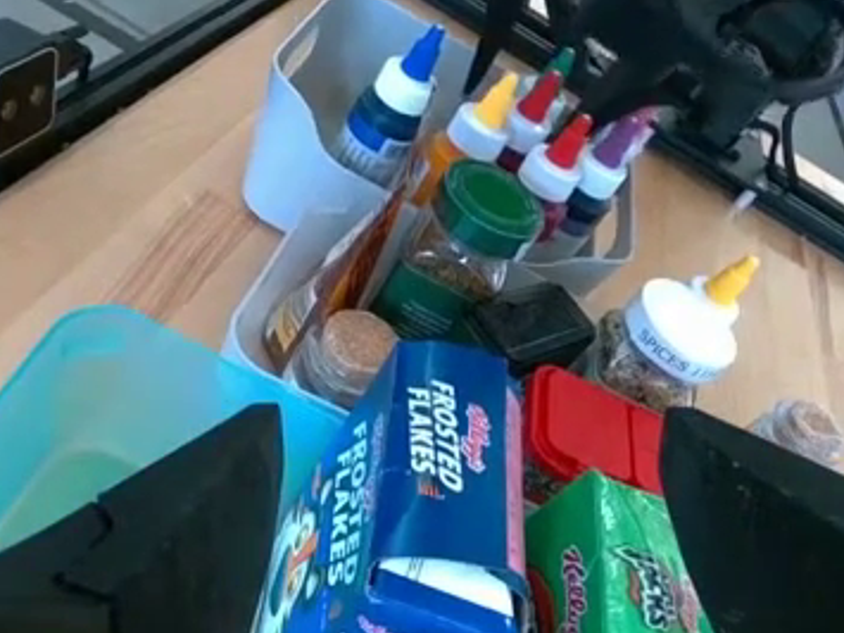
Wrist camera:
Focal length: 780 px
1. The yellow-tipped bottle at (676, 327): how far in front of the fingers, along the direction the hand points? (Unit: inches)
7.1 inches.
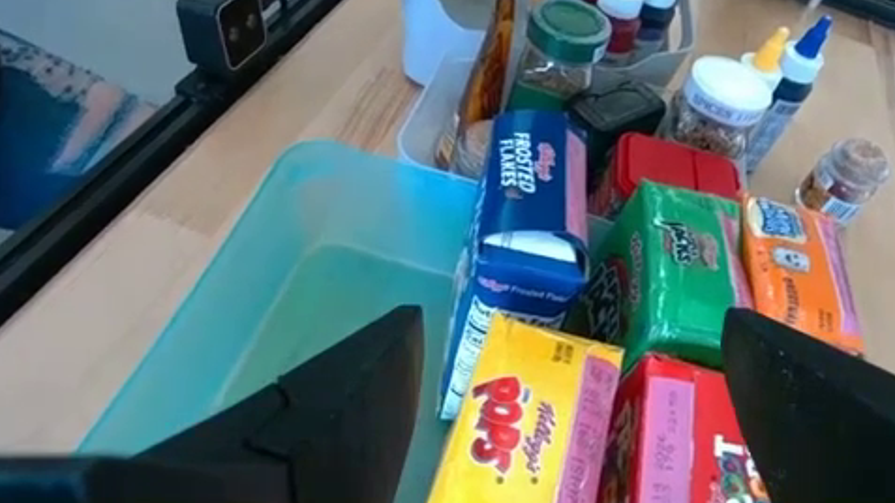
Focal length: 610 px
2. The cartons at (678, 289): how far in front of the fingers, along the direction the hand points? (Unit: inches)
3.4 inches.
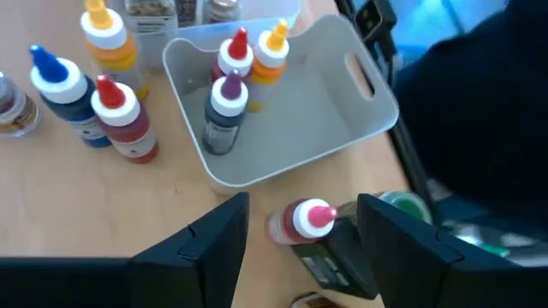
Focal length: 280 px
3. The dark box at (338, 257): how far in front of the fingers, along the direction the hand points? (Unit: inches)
2.9 inches.
